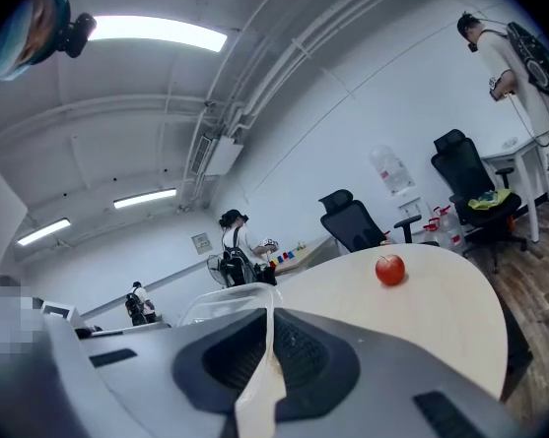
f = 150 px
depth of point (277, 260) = 1.83 m.
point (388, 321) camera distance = 0.22 m.
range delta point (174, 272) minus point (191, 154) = 0.51 m.
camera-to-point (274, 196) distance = 2.69 m.
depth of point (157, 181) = 2.84 m.
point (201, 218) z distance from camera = 4.24 m.
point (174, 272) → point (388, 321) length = 4.24 m.
